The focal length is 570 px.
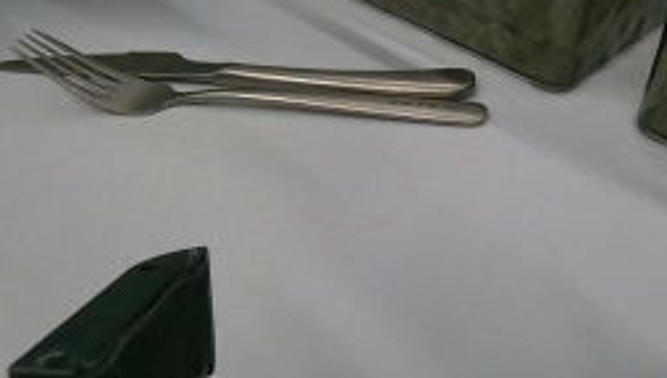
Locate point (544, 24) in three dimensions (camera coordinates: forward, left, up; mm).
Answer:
(214, -80, 62)

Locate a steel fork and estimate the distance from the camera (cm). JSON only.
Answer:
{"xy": [224, 101], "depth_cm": 24.7}

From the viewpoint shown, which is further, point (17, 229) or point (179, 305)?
point (17, 229)

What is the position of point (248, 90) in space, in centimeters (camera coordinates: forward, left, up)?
(24.8, 3.5, 4.1)

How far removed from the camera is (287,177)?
20.9 centimetres

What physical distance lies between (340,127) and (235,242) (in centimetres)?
6.6

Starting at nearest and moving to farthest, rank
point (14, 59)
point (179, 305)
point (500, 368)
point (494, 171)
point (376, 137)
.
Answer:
point (179, 305)
point (500, 368)
point (494, 171)
point (376, 137)
point (14, 59)

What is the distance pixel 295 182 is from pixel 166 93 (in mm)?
84

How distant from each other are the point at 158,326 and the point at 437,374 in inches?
3.60

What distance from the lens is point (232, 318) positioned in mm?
166

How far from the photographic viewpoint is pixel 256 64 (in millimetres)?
262

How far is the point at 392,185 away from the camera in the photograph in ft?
0.653

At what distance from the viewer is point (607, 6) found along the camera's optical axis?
0.706ft

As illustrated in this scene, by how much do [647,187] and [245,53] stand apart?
7.25 inches

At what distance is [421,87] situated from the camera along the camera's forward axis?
0.234 m

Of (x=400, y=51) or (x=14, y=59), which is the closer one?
(x=400, y=51)

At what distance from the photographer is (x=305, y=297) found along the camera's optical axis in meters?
0.168

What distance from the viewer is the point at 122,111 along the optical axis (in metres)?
0.249
